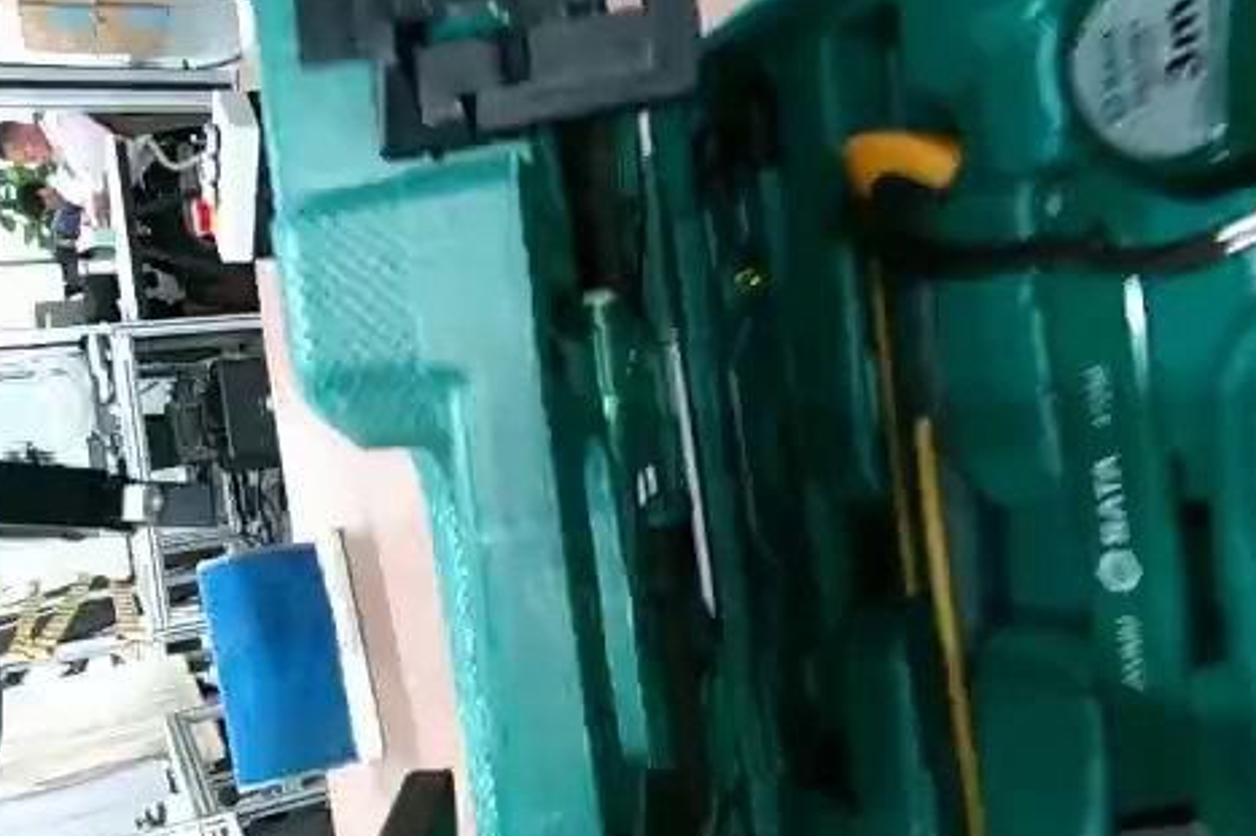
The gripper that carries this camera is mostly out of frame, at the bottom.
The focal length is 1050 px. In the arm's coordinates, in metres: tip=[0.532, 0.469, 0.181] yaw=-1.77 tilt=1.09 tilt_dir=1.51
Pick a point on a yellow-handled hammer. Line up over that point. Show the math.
Yellow-handled hammer: pixel (929, 450)
Spot straight below the gripper: (1173, 624)
Offset right in the picture ≈ -0.074 m
Offset up in the picture ≈ 0.023 m
Picture right, in the arm's axes = (cos(yaw), sin(yaw)) = (cos(-1.77), sin(-1.77)) = (-0.198, -0.980)
Picture up, in the arm's axes = (-sin(yaw), cos(yaw)) = (0.980, -0.198)
Move = offset right * picture right + offset up * picture up = -0.074 * (-0.198, -0.980) + 0.023 * (0.980, -0.198) = (0.037, 0.068) m
Target = tip + move = (0.532, 0.469) + (0.037, 0.068) = (0.569, 0.537) m
Length of the move = sqrt(0.037^2 + 0.068^2) = 0.077 m
Already lined up (within 0.02 m)? 0.077 >= 0.02, so no
